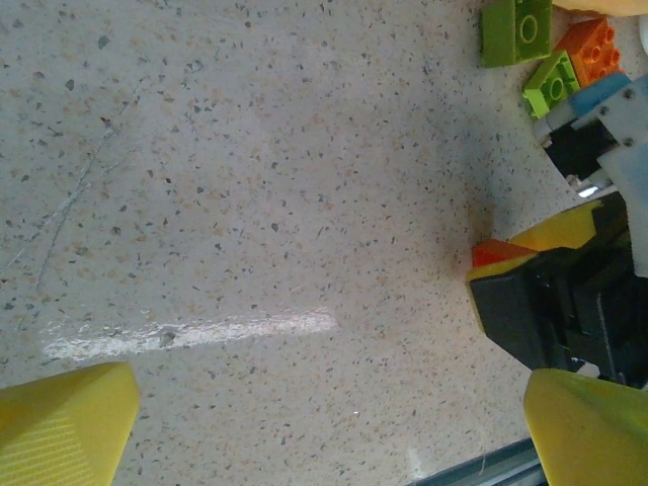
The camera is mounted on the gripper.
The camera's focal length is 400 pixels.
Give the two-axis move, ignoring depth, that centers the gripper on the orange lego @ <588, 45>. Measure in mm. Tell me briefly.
Go 157 mm to the right and 72 mm up.
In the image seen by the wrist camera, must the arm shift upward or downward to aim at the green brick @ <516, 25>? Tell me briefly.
Up from the camera's view.
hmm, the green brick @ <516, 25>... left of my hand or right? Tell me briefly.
For the green brick @ <516, 25>, it's right.
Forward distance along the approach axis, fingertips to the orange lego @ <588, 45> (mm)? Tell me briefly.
203 mm in the pointing direction.
